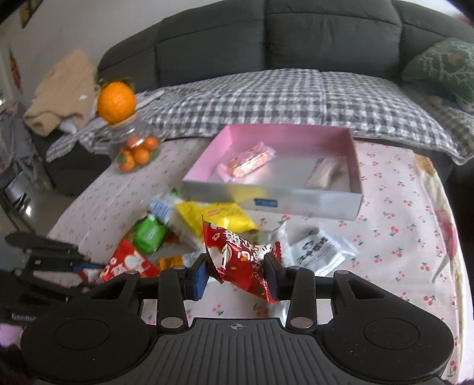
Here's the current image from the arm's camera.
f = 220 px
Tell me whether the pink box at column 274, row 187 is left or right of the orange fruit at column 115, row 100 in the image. Right.
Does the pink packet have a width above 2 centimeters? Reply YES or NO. YES.
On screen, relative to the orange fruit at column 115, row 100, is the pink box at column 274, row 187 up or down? Down.
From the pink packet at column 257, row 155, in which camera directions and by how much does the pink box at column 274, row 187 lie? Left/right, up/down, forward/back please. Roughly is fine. Right 1 centimeter, down 6 centimeters, back 9 centimeters.
